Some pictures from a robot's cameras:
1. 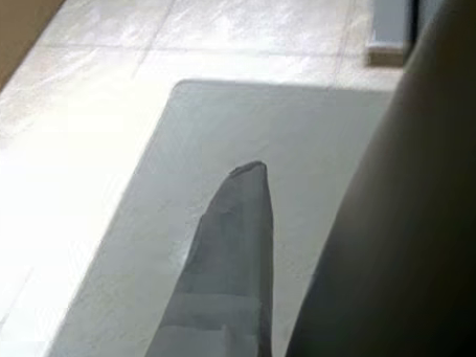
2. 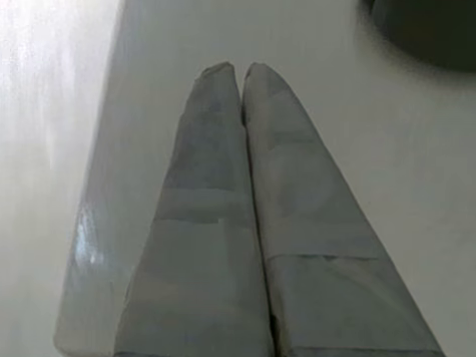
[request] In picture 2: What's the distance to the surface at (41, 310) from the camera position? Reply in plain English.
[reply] The surface at (41, 310) has a depth from the camera of 1.30 meters.
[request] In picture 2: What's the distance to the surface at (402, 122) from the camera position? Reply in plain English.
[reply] The surface at (402, 122) is at a depth of 0.46 meters.
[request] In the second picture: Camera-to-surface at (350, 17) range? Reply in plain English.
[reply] Along the camera's viewing axis, the surface at (350, 17) is 0.50 meters out.
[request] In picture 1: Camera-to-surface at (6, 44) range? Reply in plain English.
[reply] Relative to the camera, the surface at (6, 44) sits at a depth of 2.20 meters.
